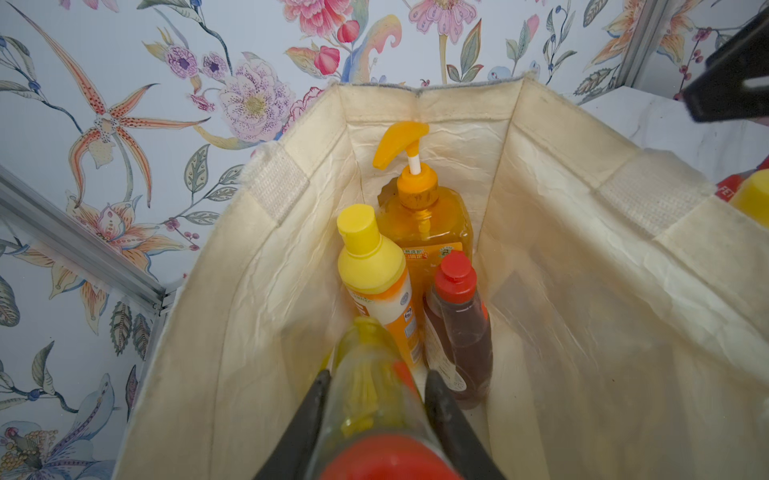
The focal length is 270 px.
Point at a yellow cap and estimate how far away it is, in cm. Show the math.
Pixel: (356, 222)
Edge pixels: (352, 205), (366, 255)
Size in pixels = sqrt((366 - 352)**2 + (255 - 205)**2) = 52 px
Physical size ~ 3.5 cm
Distance from the camera = focal length * physical size / size in pixels = 270 * 3.5 / 52 = 18.2 cm
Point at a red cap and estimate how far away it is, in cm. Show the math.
Pixel: (455, 275)
Edge pixels: (435, 277), (476, 277)
Size in pixels = 476 - 435 = 41 px
Physical size ~ 2.8 cm
Distance from the camera = focal length * physical size / size in pixels = 270 * 2.8 / 41 = 18.4 cm
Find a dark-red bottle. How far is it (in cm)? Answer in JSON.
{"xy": [457, 327], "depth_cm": 20.2}
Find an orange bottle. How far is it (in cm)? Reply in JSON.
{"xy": [423, 219], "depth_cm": 23.6}
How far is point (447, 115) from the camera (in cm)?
19.9
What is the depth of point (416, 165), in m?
0.213
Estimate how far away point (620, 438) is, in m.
0.180
